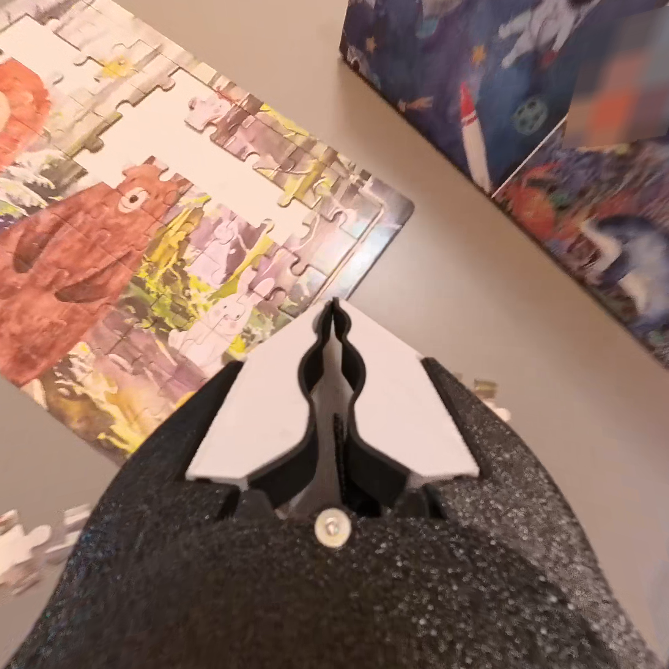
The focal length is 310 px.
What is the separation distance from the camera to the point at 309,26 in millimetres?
220

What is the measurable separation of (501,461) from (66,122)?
0.931ft

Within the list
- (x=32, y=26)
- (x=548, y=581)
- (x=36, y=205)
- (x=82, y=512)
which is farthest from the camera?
(x=32, y=26)

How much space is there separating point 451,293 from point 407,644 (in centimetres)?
17.0

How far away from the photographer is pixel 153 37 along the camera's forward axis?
20.7 cm

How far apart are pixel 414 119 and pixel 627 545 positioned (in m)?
0.279

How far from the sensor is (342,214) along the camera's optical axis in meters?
0.190

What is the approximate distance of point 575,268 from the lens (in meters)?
0.187

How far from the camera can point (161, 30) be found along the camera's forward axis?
0.209 metres

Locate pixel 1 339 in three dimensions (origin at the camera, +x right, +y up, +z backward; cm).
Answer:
(-17.1, -0.2, -15.9)

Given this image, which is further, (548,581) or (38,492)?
(38,492)

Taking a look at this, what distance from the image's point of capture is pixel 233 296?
0.569 ft

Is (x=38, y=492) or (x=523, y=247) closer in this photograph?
(x=38, y=492)

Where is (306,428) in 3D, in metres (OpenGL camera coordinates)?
(-0.007, -0.022, -0.074)

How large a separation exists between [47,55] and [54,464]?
0.834 feet

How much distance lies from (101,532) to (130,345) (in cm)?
13.0

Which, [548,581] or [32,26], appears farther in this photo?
[32,26]

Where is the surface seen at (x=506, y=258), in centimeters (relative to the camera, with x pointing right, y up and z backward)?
(10.9, 4.9, -19.2)

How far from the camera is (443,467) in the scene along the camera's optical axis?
65 mm

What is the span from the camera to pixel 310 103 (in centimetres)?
20.6

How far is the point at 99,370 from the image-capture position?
0.524 ft

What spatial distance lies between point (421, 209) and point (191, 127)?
0.157 metres

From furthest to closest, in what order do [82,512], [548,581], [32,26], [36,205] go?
[32,26] → [36,205] → [82,512] → [548,581]
